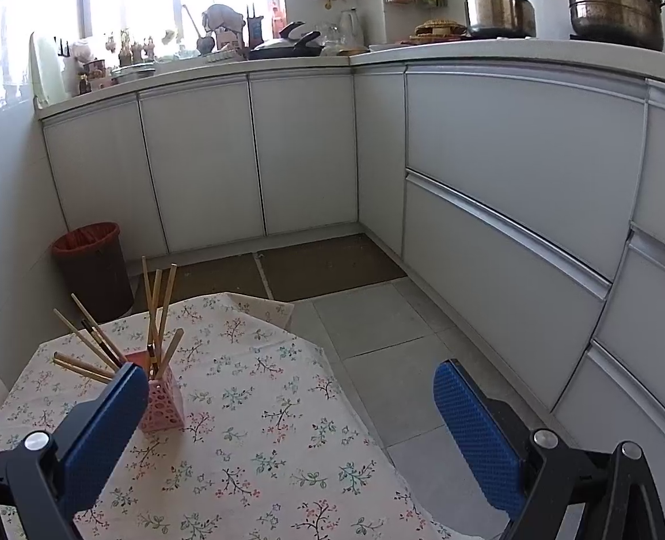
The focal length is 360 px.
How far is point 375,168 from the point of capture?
49.35 inches

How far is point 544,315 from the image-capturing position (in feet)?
2.070

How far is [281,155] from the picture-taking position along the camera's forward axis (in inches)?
50.53

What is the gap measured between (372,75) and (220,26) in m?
0.755

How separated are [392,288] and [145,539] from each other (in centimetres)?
106.0

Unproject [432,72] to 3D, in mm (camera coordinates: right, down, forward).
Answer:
(270, -502, 789)

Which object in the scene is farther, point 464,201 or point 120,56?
point 120,56

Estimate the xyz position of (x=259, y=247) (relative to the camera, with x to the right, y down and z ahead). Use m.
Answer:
(-0.304, -0.095, 1.458)

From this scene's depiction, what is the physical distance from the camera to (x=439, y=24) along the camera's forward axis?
1108 millimetres

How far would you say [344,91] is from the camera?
4.058ft

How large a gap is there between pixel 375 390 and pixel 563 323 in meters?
0.469

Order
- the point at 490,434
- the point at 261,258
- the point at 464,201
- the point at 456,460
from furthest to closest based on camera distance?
the point at 261,258 > the point at 464,201 > the point at 456,460 > the point at 490,434

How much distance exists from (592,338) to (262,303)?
690 millimetres

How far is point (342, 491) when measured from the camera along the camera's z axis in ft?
1.199

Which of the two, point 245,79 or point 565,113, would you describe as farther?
point 245,79

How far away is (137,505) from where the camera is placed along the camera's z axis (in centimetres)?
32.2

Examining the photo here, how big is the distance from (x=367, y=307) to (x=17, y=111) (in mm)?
1341

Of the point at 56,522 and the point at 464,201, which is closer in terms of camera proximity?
the point at 56,522

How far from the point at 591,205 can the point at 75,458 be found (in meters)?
0.662

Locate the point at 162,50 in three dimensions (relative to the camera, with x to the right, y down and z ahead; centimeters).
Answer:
(-82.7, -112.0, 139.5)

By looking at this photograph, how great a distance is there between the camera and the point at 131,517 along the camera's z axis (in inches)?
11.98

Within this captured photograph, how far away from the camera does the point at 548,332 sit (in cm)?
62.2

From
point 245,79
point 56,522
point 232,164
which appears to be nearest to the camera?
point 56,522
